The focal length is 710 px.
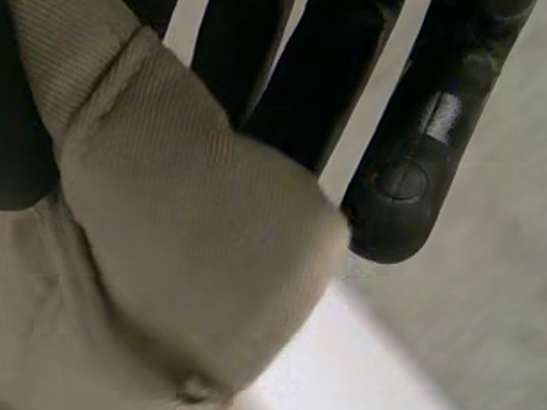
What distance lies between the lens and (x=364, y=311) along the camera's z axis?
74.3cm

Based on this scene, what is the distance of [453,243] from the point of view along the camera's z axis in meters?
0.711

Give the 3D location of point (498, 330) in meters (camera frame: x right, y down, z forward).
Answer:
(0.213, 0.122, 0.708)

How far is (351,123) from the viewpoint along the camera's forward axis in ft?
2.388

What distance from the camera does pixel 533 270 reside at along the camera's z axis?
692 mm

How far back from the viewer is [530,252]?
0.691 meters

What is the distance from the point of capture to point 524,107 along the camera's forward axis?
67.8 centimetres

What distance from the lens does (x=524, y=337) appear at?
70.2 centimetres

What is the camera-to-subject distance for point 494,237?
0.699 metres

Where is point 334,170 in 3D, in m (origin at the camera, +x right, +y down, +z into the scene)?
(0.059, -0.035, 0.739)

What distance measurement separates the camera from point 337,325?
2.158 ft
